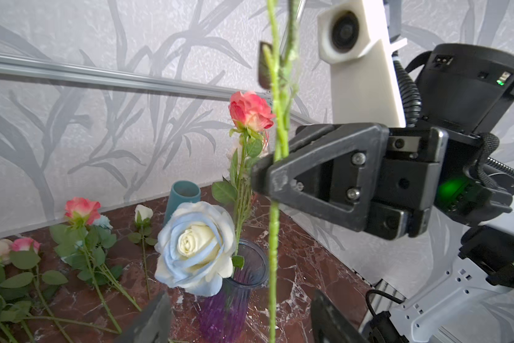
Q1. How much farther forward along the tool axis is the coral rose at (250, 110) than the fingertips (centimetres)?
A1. Roughly 27.6 cm

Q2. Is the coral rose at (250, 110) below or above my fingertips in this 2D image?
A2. Above

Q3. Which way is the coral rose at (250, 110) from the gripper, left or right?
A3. Right

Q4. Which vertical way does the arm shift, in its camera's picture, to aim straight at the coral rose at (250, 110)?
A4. Up

